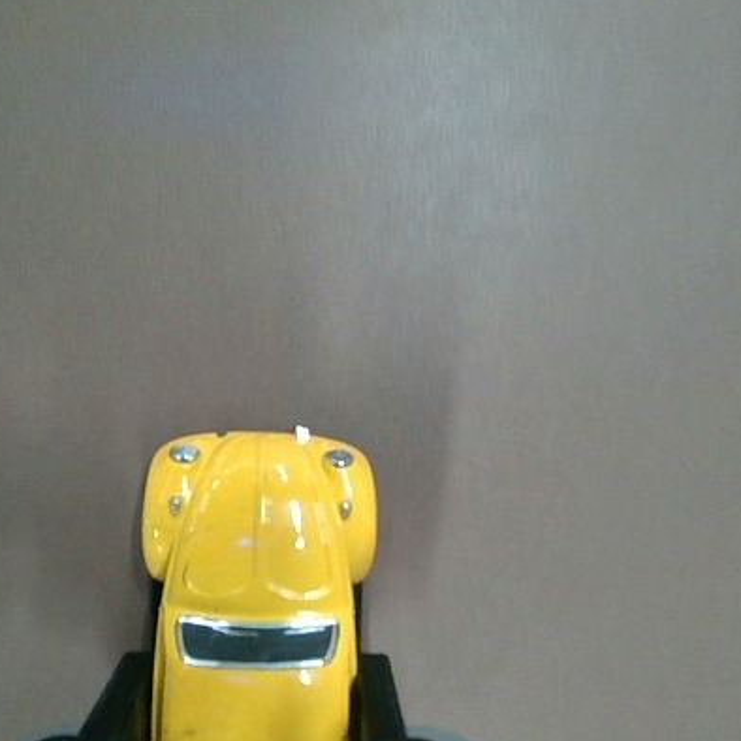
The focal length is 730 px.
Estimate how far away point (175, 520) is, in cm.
14.0
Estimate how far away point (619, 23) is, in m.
0.16
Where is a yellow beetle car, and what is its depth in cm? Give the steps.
Position in the image: (258, 520)
Endpoints: (155, 653), (356, 653)
Size in the image = 356 - 155 = 201 px
True size ≈ 3.7 cm
Distance from the camera = focal length · true size / size in the image = 730 · 3.7 / 201 = 13.4 cm
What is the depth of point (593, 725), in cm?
17.0
